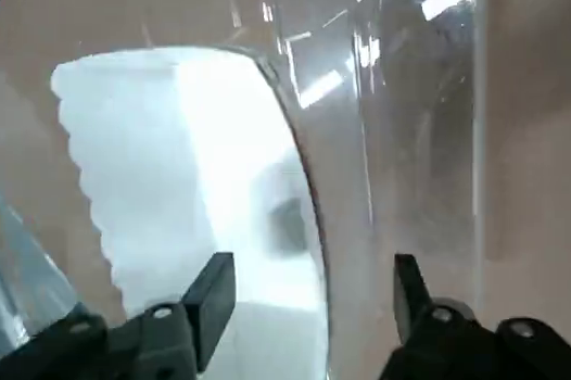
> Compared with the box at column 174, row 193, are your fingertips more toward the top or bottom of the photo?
bottom
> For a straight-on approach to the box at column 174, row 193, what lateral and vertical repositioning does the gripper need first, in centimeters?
left 7.5 centimeters, up 1.4 centimeters
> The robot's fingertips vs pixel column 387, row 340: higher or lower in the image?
higher
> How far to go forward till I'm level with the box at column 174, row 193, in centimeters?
5.6 centimeters
